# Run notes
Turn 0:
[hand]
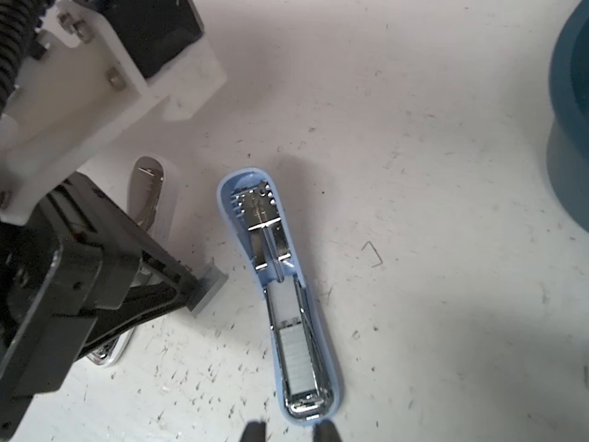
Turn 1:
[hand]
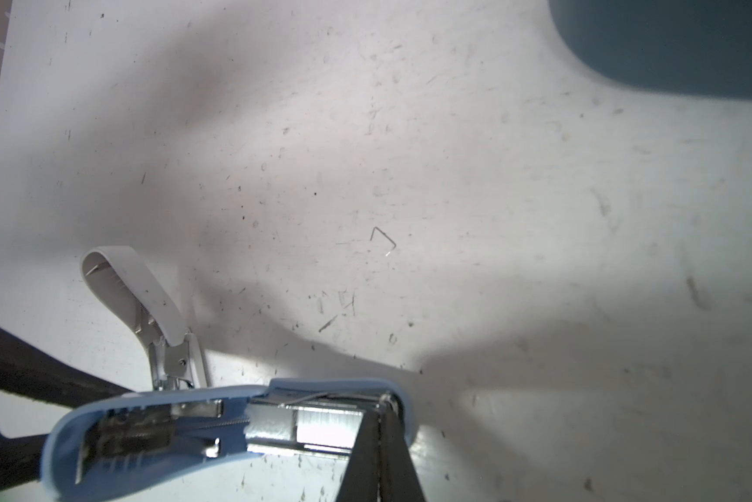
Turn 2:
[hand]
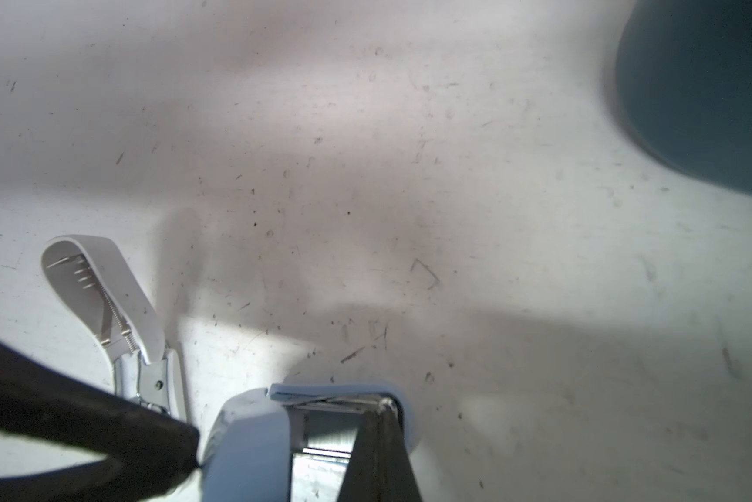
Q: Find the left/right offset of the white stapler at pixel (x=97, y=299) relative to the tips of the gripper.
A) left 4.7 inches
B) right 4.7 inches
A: A
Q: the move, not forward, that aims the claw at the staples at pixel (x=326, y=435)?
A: Left 0.7 inches and down 0.3 inches
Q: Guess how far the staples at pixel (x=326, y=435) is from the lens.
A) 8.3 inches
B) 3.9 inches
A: B
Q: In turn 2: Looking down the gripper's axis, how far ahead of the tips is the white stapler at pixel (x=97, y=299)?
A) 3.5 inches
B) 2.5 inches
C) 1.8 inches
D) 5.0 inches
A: C
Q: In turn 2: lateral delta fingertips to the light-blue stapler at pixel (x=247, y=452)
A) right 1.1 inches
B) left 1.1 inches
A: B
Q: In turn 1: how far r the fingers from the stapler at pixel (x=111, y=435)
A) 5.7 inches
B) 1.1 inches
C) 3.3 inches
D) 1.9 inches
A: C
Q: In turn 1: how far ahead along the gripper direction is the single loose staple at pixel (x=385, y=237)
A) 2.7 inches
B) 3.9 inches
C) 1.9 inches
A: C
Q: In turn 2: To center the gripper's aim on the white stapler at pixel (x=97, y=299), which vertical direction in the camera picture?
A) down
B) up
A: B
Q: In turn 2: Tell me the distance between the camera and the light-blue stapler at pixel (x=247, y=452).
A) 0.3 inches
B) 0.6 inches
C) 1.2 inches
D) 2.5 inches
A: D
